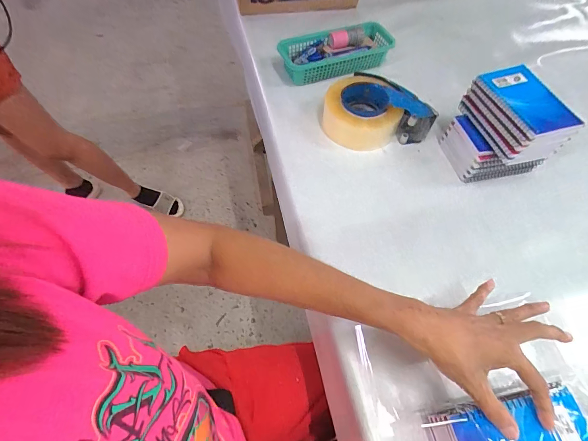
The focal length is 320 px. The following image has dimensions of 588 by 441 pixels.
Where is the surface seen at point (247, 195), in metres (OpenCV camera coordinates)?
(-0.202, -0.107, 1.369)

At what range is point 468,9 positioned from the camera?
0.658m

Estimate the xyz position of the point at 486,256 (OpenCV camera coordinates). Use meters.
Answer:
(0.266, 0.050, 0.438)

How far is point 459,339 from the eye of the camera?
0.282 m

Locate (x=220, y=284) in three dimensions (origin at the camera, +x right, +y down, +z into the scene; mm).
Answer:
(-77, 67, 332)

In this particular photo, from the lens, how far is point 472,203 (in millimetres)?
475

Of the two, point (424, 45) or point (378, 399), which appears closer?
point (378, 399)

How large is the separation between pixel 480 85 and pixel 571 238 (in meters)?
0.250

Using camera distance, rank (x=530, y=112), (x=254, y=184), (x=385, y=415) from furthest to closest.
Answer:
(x=254, y=184) > (x=530, y=112) > (x=385, y=415)

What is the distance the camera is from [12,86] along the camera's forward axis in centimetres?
74.2

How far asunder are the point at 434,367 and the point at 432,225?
18.9cm

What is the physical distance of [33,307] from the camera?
17.8 cm

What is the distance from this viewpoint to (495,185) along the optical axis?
49.2 centimetres

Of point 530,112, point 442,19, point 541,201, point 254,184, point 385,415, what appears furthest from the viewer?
point 254,184

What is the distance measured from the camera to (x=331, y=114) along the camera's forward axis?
513mm

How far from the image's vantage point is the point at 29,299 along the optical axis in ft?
0.581

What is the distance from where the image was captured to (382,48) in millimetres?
569

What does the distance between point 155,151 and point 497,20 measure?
4.312ft

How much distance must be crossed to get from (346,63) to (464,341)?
487mm

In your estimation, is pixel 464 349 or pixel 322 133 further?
pixel 322 133

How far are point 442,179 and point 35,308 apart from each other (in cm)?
50.8

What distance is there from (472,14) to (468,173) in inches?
16.35
